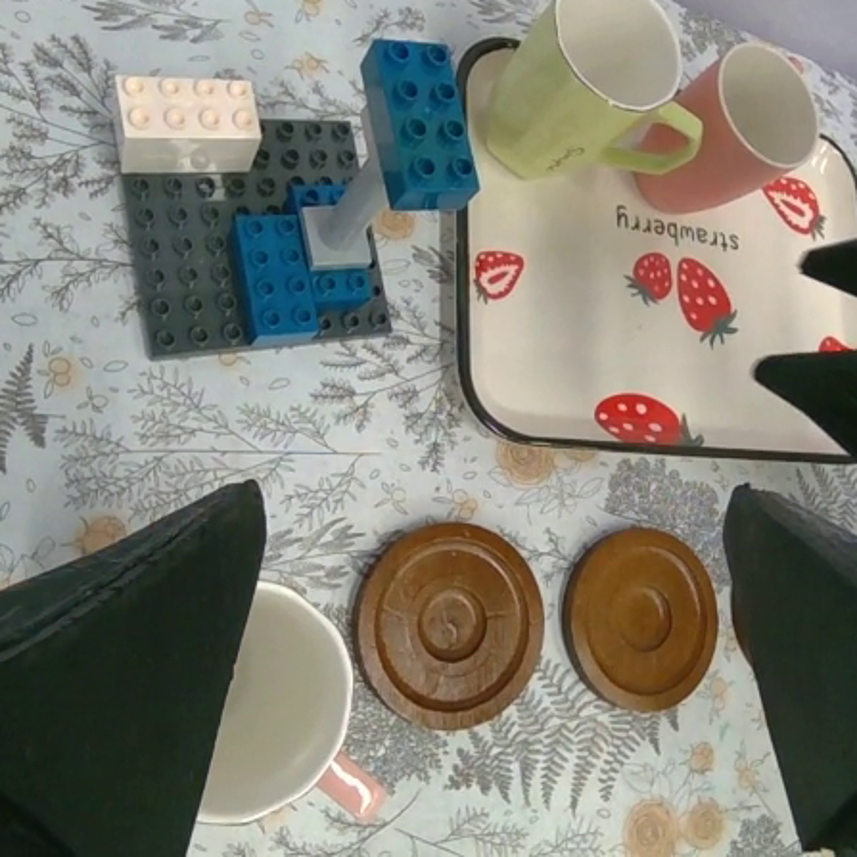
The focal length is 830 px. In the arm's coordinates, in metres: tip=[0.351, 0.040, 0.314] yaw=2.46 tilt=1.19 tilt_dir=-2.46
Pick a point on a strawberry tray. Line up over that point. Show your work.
Strawberry tray: at (629, 305)
Where the gripper would land: (231, 586)
Error right in the image ≈ 0.240 m
Error up in the image ≈ 0.188 m
Image right, in the arm's axes = (cos(yaw), sin(yaw)) = (cos(2.46), sin(2.46)) = (-0.777, 0.630)
Image up, in the arm's axes = (-sin(yaw), cos(yaw)) = (-0.630, -0.777)
Move = error right × image right + error up × image up = 0.240 × (-0.777, 0.630) + 0.188 × (-0.630, -0.777) = (-0.305, 0.005) m
Goal = tip + move = (0.351, 0.040) + (-0.305, 0.005) = (0.046, 0.045) m
Distance to move = √((-0.305)² + 0.005²) = 0.305 m
Lined up before the move (within 0.02 m)? 0.305 ≥ 0.02, so no
